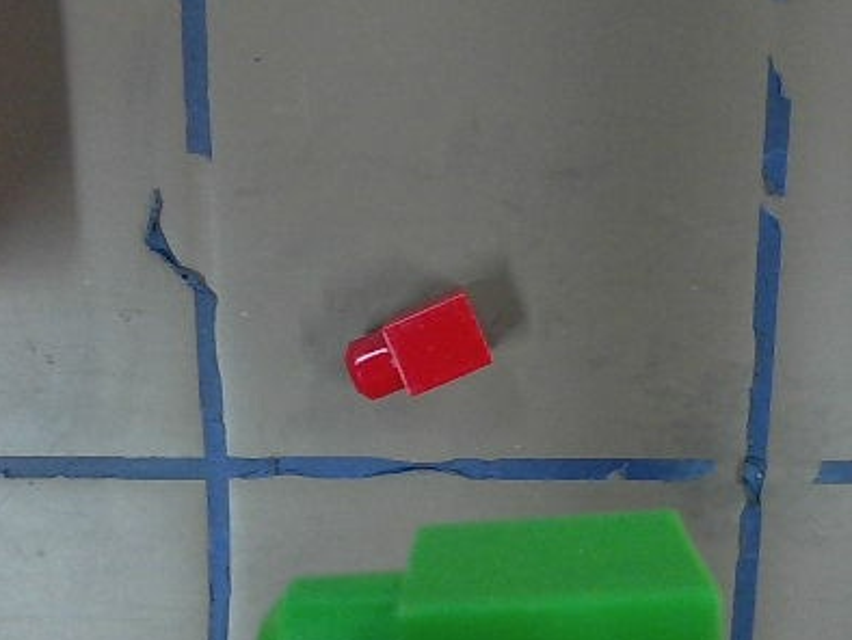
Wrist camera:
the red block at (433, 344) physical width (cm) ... 3
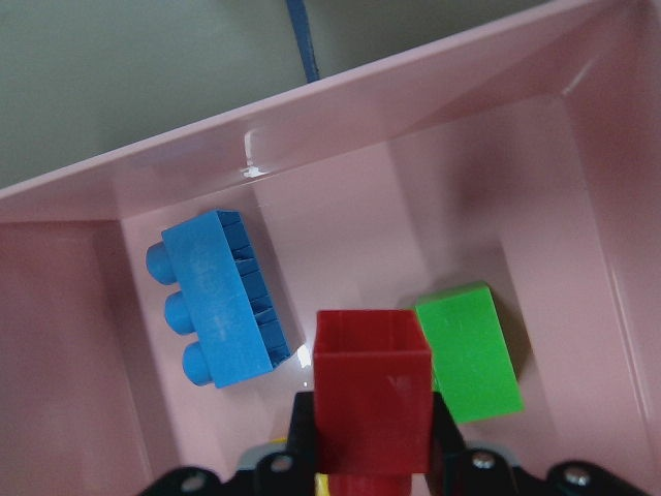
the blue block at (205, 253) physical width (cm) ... 6
